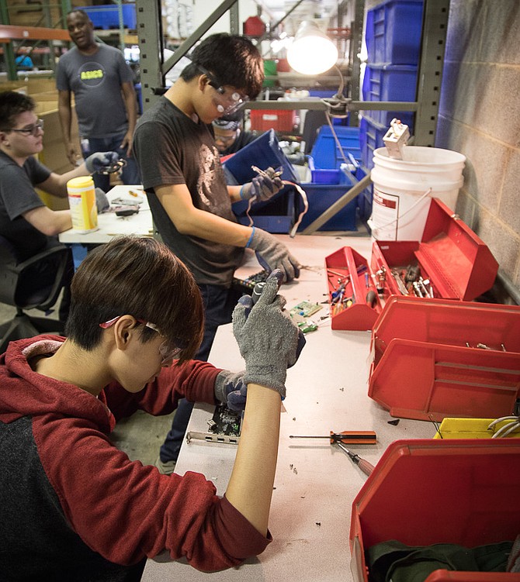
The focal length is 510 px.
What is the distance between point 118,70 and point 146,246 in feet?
11.4

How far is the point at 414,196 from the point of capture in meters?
1.61

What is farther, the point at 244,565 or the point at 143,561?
the point at 143,561

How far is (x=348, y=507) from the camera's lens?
86cm

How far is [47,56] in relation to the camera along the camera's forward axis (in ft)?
26.0

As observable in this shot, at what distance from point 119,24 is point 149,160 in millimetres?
6145

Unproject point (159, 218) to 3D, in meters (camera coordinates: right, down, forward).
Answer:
(-0.32, -0.23, 1.63)

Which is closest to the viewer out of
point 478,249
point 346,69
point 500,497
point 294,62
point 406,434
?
point 500,497

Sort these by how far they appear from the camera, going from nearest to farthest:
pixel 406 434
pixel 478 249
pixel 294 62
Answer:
1. pixel 406 434
2. pixel 478 249
3. pixel 294 62

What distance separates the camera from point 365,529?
29.9 inches

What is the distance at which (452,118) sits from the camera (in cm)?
197

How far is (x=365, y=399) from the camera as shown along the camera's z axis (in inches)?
44.7

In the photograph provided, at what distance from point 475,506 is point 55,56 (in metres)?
7.47

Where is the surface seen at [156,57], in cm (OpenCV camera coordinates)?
(-37, -84, 184)

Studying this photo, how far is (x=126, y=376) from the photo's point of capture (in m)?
0.86

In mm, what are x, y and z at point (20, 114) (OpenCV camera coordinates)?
(-1040, -769, 2230)

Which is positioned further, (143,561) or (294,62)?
(294,62)

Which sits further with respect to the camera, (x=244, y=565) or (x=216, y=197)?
(x=216, y=197)

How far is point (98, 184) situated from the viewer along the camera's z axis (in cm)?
321

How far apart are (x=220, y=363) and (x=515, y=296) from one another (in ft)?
2.60

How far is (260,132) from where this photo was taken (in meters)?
3.73

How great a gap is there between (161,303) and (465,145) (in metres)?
1.43

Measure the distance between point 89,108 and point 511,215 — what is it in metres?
3.32
